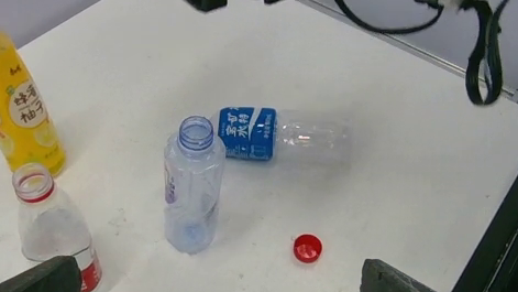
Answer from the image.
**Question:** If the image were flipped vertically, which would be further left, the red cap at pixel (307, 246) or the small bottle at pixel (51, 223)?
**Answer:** The small bottle.

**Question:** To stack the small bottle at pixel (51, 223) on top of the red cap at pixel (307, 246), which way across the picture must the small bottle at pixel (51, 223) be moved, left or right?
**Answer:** Right.

